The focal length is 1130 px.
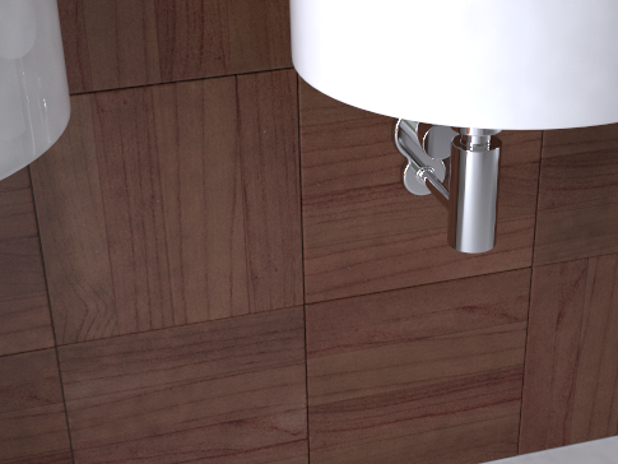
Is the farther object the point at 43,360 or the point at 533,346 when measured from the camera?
the point at 533,346

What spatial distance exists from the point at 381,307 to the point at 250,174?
0.89 ft

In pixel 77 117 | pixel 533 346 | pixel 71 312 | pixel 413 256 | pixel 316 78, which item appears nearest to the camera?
pixel 316 78

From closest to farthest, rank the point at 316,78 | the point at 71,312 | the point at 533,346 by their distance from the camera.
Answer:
the point at 316,78 → the point at 71,312 → the point at 533,346

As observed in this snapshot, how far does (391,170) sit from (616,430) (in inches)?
23.5

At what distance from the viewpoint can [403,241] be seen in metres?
1.44

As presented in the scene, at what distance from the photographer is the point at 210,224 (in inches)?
53.4

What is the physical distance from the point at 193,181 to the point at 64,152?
154 mm

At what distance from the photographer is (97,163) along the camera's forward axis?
1.28 meters

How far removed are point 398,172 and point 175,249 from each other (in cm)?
29

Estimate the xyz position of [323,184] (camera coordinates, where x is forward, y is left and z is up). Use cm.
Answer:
(137, -2, 6)

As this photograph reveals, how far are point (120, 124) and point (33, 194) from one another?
13 cm

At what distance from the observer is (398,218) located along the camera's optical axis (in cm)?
143

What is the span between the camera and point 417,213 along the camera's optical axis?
1.43m

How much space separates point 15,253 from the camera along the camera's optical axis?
1300mm

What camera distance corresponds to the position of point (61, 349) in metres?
1.38

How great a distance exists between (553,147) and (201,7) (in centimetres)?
49

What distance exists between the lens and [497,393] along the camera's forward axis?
5.25ft

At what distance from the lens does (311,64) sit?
1.04 meters

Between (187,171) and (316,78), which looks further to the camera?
(187,171)

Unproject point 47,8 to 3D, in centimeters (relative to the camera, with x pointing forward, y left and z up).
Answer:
(92, 21, 18)

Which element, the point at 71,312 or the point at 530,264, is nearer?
the point at 71,312

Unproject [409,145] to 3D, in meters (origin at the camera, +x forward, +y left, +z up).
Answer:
(1.37, -0.12, 0.10)
